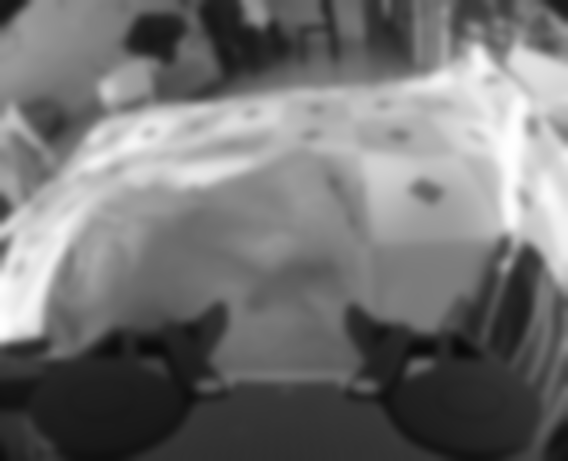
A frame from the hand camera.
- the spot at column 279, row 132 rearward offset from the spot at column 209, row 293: 0.336 meters
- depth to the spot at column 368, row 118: 0.516 meters
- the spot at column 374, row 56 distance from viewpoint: 2.350 meters
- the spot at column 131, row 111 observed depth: 0.862 meters
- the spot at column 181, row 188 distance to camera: 0.398 meters
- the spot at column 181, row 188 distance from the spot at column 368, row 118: 0.416 meters
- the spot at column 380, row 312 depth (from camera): 0.213 meters
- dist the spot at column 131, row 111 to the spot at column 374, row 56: 2.764 meters
